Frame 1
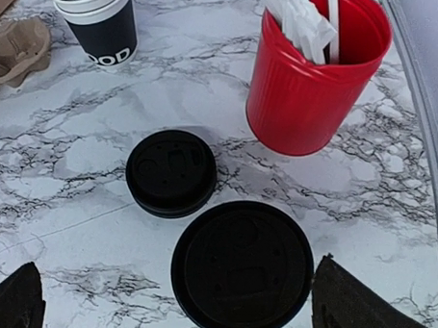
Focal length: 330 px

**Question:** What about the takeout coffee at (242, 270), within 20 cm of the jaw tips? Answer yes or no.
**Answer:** Yes

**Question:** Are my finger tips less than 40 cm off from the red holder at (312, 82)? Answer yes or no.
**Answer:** Yes

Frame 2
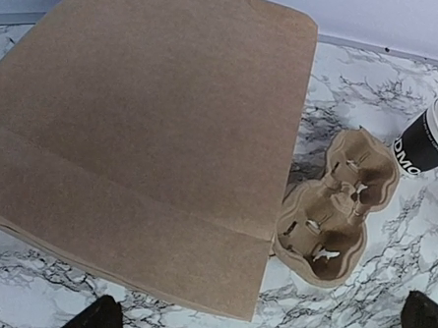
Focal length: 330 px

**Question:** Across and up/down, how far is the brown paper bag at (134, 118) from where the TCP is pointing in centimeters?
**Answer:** 9.4 cm left; 0.6 cm up

